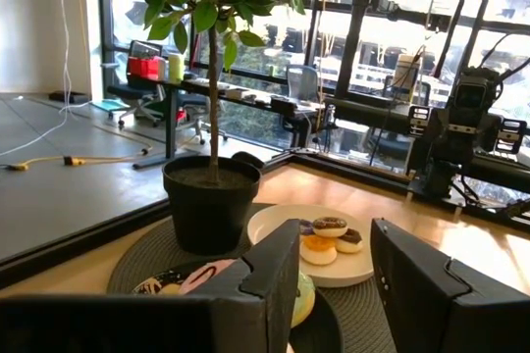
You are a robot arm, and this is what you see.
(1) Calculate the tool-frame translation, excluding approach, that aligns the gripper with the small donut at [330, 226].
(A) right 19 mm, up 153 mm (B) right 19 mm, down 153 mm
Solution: B
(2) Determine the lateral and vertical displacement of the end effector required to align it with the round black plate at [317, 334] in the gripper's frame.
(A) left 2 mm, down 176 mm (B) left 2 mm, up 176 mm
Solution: A
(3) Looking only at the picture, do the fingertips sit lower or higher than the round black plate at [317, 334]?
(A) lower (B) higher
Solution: B
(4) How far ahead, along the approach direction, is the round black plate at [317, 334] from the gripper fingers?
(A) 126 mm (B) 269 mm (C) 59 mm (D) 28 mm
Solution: A
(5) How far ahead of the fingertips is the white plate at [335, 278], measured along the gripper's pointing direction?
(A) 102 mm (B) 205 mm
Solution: B
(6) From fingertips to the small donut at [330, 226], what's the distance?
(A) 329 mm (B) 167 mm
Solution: A
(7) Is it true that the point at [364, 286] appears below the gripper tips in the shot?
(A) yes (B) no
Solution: A
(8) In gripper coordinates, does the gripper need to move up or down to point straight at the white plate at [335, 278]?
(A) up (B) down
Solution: B
